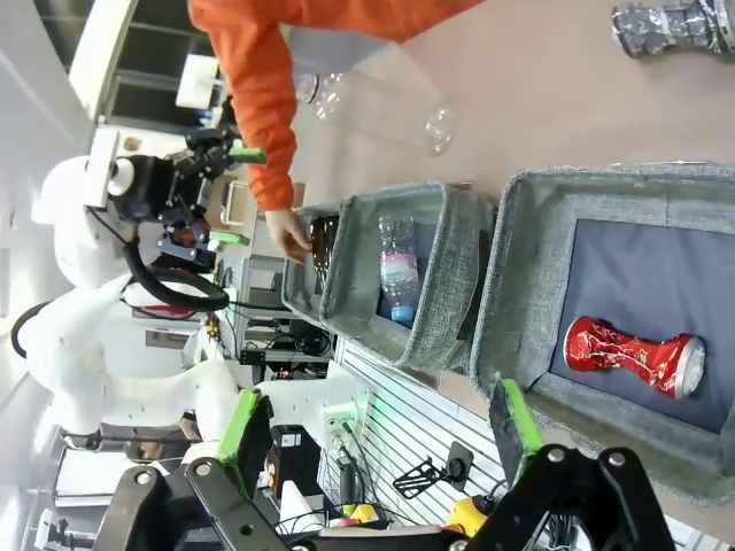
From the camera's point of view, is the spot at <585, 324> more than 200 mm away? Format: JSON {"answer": true}
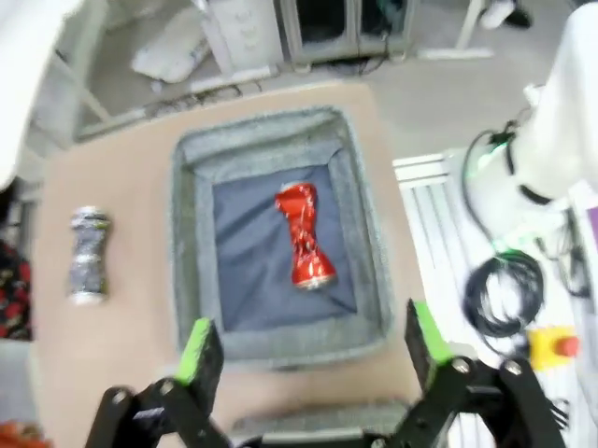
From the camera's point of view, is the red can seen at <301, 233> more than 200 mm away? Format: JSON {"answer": true}
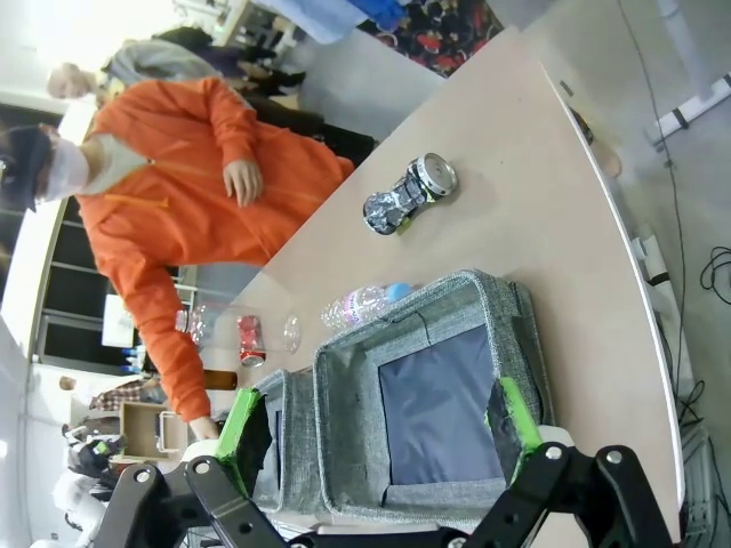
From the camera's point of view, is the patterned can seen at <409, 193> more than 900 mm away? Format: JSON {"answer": false}
